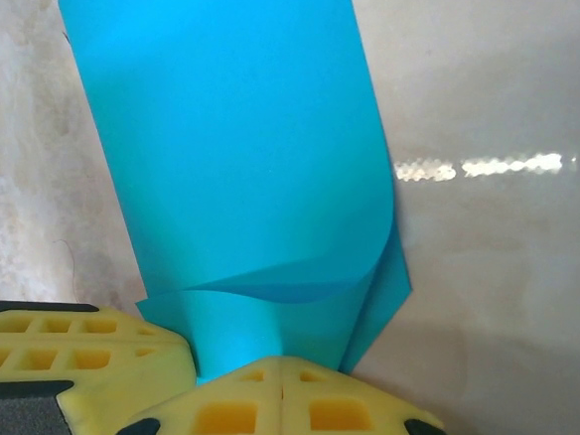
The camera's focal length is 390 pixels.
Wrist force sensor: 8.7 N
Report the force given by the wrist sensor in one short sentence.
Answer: The wrist force sensor reads 8.7 N.
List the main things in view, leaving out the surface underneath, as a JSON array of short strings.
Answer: ["blue sheets", "yellow gripper fingers"]
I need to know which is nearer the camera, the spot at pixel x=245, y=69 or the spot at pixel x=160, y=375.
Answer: spot at pixel x=245, y=69
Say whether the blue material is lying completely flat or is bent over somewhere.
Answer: Bent over near the gripper
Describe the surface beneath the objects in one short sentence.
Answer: It is a smooth, shiny, beige-grey surface with a mottled look and a bright reflection.
